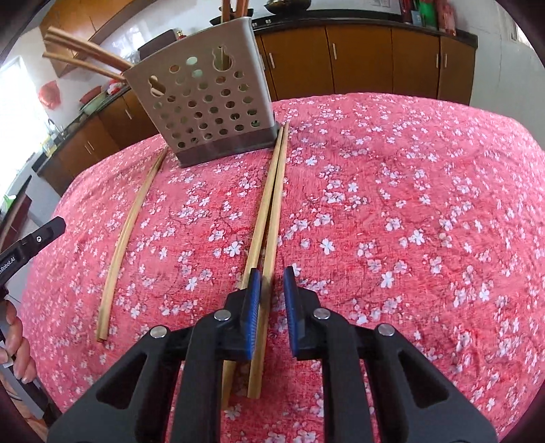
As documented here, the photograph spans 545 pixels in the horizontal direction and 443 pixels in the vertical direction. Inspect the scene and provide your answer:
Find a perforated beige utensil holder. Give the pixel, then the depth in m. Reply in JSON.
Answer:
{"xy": [211, 112], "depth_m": 0.185}

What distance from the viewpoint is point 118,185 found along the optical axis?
0.265m

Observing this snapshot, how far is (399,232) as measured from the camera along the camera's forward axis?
126 millimetres

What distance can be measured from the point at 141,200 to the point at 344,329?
0.245 meters

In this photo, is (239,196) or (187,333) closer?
(187,333)

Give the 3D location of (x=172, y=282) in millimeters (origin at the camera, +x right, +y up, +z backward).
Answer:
(-75, -46, -142)

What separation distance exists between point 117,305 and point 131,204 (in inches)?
5.07

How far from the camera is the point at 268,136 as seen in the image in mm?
212

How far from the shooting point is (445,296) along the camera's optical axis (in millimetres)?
91

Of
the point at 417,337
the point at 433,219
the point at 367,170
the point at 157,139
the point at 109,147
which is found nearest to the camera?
the point at 417,337

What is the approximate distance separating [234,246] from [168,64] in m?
0.173

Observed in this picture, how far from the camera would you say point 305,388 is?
0.280ft

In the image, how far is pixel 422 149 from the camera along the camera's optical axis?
17.0cm

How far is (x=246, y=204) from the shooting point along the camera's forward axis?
0.564ft

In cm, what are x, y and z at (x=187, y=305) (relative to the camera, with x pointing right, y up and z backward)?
(-5.9, -5.8, -12.9)

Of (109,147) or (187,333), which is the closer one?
(187,333)

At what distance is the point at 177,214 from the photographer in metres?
0.184

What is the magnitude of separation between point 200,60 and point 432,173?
0.230 meters
